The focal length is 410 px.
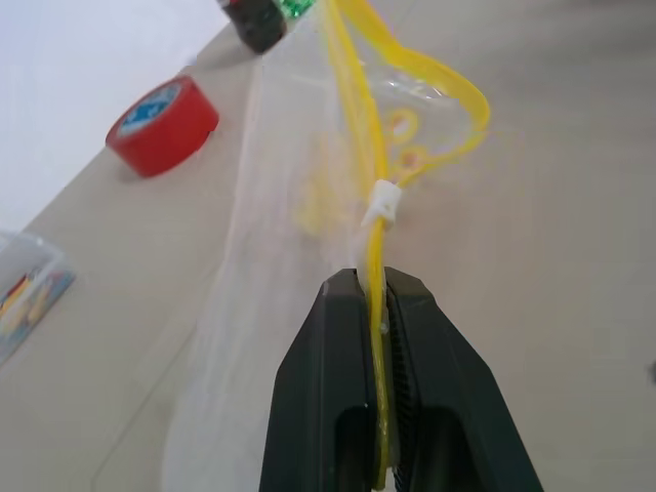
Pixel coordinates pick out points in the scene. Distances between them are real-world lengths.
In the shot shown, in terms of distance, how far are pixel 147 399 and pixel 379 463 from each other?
0.623ft

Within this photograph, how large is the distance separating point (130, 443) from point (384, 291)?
187 mm

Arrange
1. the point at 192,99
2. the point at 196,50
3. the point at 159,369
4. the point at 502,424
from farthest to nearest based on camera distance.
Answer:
the point at 196,50, the point at 192,99, the point at 159,369, the point at 502,424

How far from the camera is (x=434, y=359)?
0.07m

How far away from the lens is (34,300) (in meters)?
0.31

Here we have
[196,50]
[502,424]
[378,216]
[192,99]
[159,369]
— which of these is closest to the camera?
[502,424]

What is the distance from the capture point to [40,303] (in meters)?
0.32

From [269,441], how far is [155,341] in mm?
209

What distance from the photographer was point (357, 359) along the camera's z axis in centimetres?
6.4

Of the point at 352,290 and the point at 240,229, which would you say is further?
the point at 240,229

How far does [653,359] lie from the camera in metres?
0.12

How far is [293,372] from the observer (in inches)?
2.58

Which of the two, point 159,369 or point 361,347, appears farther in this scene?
point 159,369

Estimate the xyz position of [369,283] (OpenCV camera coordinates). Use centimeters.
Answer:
(0.8, 0.7, 8.1)

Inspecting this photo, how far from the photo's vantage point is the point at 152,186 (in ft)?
1.29

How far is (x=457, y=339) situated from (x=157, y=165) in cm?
38.0

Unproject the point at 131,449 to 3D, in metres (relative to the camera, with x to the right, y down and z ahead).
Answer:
(-0.097, 0.101, 0.198)

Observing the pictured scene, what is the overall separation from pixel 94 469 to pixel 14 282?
207mm

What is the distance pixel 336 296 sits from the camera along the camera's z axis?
76 mm

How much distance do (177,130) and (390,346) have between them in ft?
1.19

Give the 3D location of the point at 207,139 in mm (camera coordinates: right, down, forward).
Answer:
(-120, -108, 402)

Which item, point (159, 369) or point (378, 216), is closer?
point (378, 216)

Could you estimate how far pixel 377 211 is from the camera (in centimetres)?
9.1
